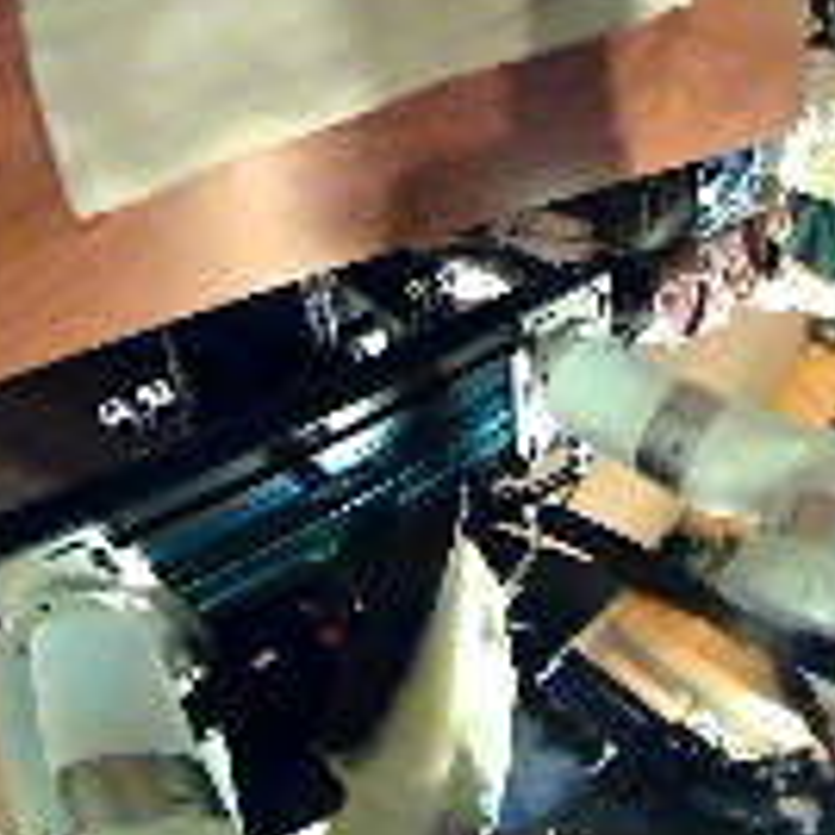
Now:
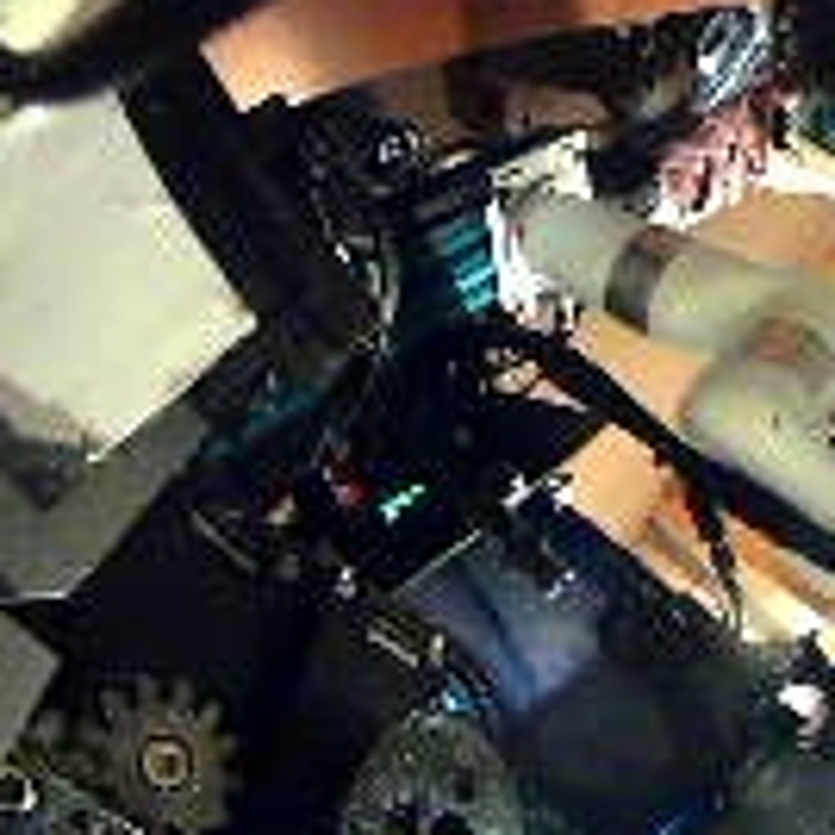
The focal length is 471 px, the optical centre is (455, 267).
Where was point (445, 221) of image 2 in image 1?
[470, 369]
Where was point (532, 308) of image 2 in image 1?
[544, 452]
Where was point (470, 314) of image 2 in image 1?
[484, 461]
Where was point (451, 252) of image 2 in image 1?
[473, 401]
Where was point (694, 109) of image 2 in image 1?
[691, 237]
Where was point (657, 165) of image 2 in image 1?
[654, 290]
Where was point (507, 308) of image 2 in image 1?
[521, 452]
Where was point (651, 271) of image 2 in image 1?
[686, 432]
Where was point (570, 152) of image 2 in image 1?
[595, 296]
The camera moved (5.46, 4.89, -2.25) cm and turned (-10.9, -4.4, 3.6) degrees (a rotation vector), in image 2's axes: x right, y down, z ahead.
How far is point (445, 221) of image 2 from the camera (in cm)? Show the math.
Same point in image 1: (470, 369)
Lens distortion: small
With the camera's turn undone = (470, 369) rotated by (10.9, 4.4, -3.6) degrees = (509, 276)
Disparity in x = 509 - 445 = 64 px
Pixels from centre = 509 - 455 = 54 px
Depth = (focal length · move right - pixels from centre · move ahead) / disparity = (471 · 5.46 - 54 · (-2.25)) / 64 = (2571.66 - (-121.5)) / 64 = 2693.16 / 64 = 42.1 cm
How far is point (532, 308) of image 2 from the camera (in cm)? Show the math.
Same point in image 1: (544, 452)
Lens distortion: too large to triangulate
Estimated depth ≈ 50.4 cm
